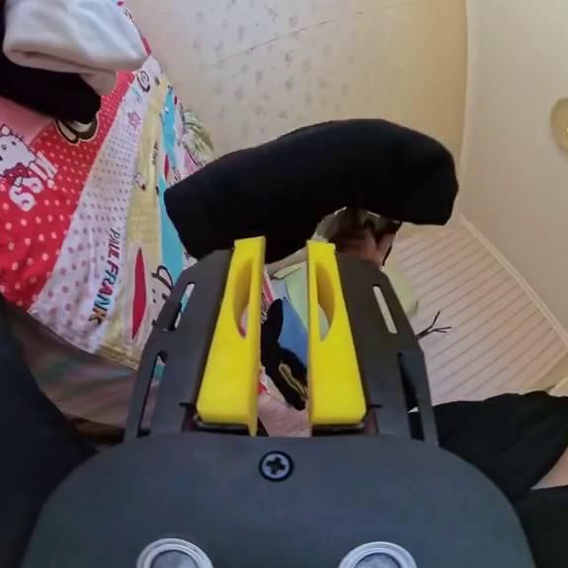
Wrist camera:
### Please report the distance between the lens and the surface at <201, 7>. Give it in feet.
3.5 feet

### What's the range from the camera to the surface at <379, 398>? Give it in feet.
0.2 feet

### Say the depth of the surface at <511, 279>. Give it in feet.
8.8 feet

